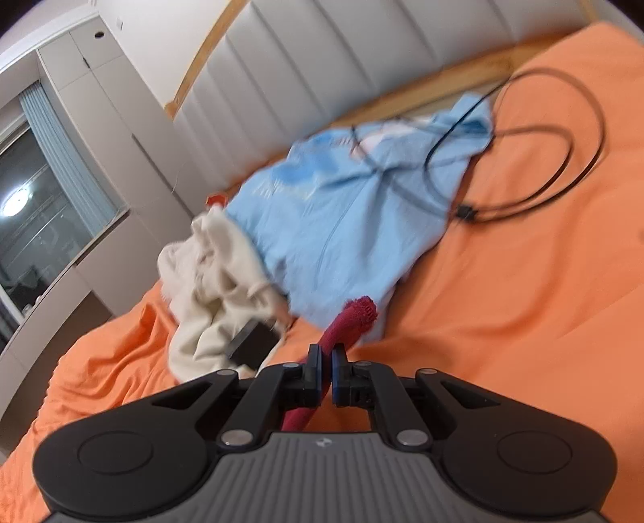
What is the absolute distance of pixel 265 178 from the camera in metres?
0.48

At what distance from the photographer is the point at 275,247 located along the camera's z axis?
1.200 ft

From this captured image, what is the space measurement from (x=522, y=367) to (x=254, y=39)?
0.88m

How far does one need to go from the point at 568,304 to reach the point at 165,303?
0.67 metres

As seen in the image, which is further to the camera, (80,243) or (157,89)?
(80,243)

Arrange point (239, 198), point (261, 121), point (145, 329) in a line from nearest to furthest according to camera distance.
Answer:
1. point (239, 198)
2. point (145, 329)
3. point (261, 121)

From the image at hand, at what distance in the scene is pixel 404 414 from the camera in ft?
0.21

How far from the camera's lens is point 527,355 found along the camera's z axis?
0.16 m

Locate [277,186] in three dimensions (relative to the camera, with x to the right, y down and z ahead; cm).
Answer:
(-6.7, -13.3, 41.2)

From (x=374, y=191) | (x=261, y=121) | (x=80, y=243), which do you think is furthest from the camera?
(x=80, y=243)

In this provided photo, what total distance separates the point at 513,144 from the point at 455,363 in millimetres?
259

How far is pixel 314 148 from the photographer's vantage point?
1.408 ft

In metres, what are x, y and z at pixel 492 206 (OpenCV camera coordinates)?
(0.161, -0.070, 0.248)

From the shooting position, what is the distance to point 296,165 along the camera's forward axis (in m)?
0.43

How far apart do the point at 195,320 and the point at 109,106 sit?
182.6 cm

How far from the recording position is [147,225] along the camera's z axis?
1.51 m

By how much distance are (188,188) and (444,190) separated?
173.1 centimetres

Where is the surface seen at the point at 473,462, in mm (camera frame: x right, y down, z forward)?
(29, 36, 45)

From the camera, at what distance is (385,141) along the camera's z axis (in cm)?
35.2

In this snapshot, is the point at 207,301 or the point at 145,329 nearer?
the point at 207,301

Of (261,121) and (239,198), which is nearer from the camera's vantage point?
(239,198)

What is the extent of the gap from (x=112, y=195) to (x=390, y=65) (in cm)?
182.0

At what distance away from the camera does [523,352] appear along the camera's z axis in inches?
6.38
